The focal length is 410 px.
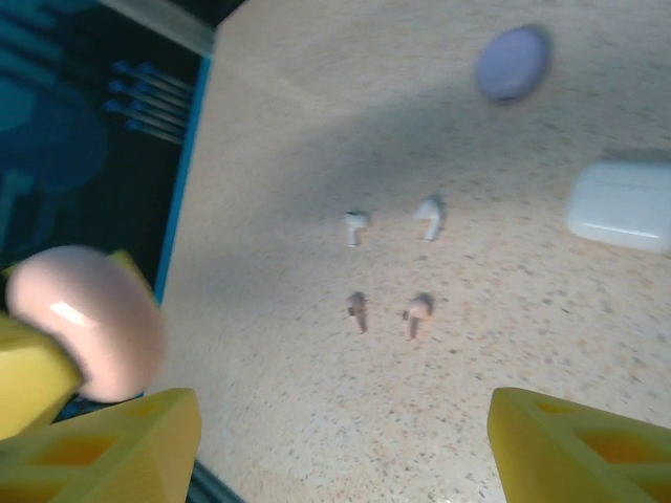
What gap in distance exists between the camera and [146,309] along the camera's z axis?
0.381ft

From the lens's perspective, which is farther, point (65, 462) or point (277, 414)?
point (277, 414)

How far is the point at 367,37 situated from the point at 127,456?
0.45 meters

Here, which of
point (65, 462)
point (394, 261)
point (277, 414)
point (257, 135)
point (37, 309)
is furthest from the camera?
point (257, 135)

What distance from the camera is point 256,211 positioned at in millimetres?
521

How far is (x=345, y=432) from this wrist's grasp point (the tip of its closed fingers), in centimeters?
27.0

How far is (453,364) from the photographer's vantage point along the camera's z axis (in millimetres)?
281

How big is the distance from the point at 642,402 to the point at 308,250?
11.72 inches

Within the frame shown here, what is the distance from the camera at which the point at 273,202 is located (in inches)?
19.50

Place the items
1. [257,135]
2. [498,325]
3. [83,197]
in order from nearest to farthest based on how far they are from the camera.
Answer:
[498,325] → [257,135] → [83,197]

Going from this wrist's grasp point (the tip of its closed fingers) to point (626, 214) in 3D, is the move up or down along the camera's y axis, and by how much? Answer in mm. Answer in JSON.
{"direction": "up", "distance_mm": 56}

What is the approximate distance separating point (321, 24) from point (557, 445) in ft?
1.76

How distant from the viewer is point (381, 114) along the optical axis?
15.18 inches

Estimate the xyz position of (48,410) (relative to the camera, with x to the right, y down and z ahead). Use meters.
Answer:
(-0.080, 0.043, 0.113)

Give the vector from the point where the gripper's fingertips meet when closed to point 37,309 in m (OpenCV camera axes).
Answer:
(-0.082, -0.020, 0.016)

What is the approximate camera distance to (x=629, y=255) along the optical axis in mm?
218

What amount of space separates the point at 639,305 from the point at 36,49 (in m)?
0.84

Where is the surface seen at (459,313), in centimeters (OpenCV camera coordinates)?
(8.5, 4.0, 28.5)

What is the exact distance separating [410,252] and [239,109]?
0.42 meters

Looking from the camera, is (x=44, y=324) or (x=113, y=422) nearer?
(x=113, y=422)

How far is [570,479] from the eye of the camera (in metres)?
0.06

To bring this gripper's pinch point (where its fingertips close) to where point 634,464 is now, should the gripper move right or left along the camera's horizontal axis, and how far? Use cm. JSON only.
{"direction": "right", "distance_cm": 4.2}

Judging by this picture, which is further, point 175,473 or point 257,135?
point 257,135

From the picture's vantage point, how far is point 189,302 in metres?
0.61

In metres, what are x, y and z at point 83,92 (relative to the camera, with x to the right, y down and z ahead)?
(-0.428, -0.275, 0.685)

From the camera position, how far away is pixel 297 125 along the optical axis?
19.31 inches
